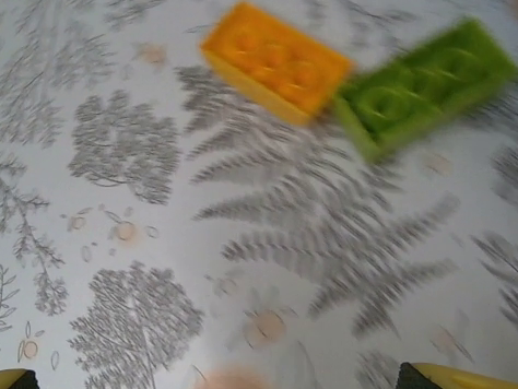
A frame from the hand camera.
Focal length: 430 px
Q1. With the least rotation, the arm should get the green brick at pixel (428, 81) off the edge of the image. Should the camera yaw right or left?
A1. left

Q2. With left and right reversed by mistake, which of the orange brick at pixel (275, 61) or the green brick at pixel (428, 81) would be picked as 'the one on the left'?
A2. the green brick

